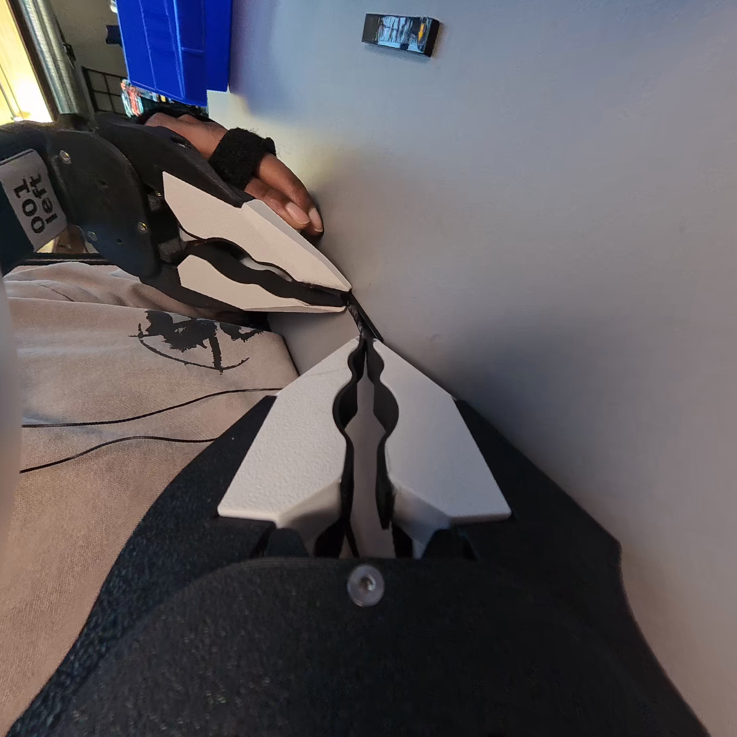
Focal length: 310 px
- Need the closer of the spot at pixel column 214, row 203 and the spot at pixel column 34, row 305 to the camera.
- The spot at pixel column 214, row 203
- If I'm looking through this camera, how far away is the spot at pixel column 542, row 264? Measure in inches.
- About 3.1 inches
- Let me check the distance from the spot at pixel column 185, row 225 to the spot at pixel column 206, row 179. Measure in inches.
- About 1.2 inches
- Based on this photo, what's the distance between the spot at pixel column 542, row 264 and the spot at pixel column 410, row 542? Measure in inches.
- About 5.5 inches
